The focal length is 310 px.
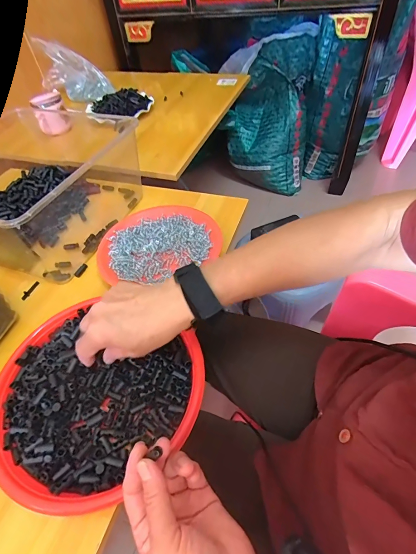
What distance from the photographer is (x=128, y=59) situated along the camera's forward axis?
4.082ft

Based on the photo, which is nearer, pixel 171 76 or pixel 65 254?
pixel 65 254

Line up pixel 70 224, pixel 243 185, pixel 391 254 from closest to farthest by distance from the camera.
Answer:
pixel 391 254 → pixel 70 224 → pixel 243 185

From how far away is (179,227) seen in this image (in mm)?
531

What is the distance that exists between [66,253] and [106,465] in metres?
0.35

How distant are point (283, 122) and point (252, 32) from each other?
35.8 cm

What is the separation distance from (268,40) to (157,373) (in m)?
1.27

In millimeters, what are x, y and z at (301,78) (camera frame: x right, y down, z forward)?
(385, -819, 1287)

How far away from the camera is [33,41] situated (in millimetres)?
898

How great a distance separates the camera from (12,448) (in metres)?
0.33

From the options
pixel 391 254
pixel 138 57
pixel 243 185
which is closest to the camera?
pixel 391 254

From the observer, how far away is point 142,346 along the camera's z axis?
306mm

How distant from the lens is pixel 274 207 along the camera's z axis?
60.88 inches

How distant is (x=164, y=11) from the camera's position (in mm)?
1067

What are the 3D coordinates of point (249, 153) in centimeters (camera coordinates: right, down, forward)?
(17.8, -53.8, 135.3)

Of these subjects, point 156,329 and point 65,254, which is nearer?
point 156,329

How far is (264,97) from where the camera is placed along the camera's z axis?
52.98 inches

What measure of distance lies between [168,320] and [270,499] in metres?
0.24

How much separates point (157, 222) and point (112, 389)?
292 millimetres

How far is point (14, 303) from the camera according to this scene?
0.48 m

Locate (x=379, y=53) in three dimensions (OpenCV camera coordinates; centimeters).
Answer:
(59.6, -77.8, 108.3)

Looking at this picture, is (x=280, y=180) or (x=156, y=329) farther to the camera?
(x=280, y=180)
